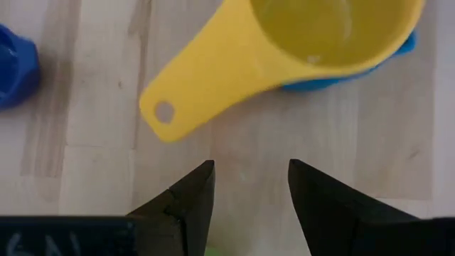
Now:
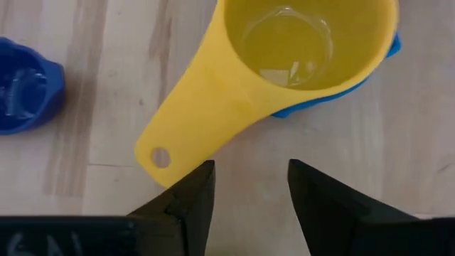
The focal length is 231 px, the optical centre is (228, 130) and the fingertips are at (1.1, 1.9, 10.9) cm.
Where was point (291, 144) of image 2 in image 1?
[270, 128]
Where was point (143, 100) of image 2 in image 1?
[122, 82]
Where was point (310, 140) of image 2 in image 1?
[289, 125]
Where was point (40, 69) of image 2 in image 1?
[12, 47]
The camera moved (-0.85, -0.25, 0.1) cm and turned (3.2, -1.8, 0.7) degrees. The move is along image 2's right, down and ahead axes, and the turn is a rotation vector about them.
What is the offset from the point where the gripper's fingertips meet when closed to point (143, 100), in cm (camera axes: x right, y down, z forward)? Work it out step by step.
Same point in image 1: (122, 82)
Lens distortion: small
With the camera's turn undone = (122, 82) rotated by (-3.2, 1.8, -0.7) degrees = (131, 97)
Shift in x = 131 − 143 = -12 px
Pixels from centre = 131 − 228 = -97 px
Depth = (focal length × move right − pixels from centre × move ahead) / shift = (231 × (-0.85) − (-97) × 0.1) / (-12) = (-196.35 − (-9.7)) / (-12) = -186.65 / (-12) = 15.6 cm
Right of the camera = (x − centre x) × depth / focal length = (143 − 228) × 15.6 / 231 = -5.7 cm
Down from the camera = (y − centre y) × depth / focal length = (100 − 130) × 15.6 / 231 = -2.0 cm
From the fingertips = (right, down, depth) − fingertips = (-5.7, -2.0, 15.6) − (1.1, 1.9, 10.9) = (-6.8, -3.9, 4.7) cm
Is that point where the fingertips would close? no
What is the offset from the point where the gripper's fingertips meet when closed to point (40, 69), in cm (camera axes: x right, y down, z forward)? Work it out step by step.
Same point in image 1: (12, 47)
Lens distortion: small
With the camera's turn undone = (12, 47) rotated by (-3.2, 1.8, -0.7) degrees = (28, 66)
Shift in x = 28 − 40 = -12 px
Pixels from centre = 28 − 228 = -200 px
Depth = (focal length × move right − pixels from centre × move ahead) / shift = (231 × (-0.85) − (-200) × 0.1) / (-12) = (-196.35 − (-20)) / (-12) = -176.35 / (-12) = 14.7 cm
Right of the camera ≈ -12.2 cm
Down from the camera ≈ -3.9 cm
From the fingertips = (right, down, depth) − fingertips = (-12.2, -3.9, 14.7) − (1.1, 1.9, 10.9) = (-13.3, -5.8, 3.8) cm
Is that point where the fingertips would close? no
